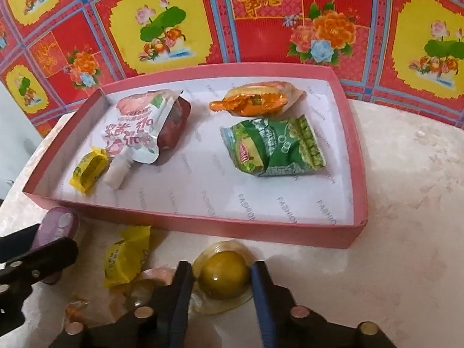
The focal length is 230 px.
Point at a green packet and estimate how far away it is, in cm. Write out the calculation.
Pixel: (261, 145)
Opposite edges: (227, 150), (316, 143)
Span in the image = sqrt((316 - 227)**2 + (150 - 143)**2) = 89 px
True span ~ 5.9 cm
Depth = focal length * true span / span in the image = 230 * 5.9 / 89 = 15.2 cm
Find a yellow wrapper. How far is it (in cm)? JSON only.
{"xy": [124, 259], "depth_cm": 12.7}
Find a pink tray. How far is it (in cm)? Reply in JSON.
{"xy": [314, 235], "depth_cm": 11.4}
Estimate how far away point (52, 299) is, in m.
0.137
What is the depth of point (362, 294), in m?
0.109
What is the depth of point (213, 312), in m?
0.118
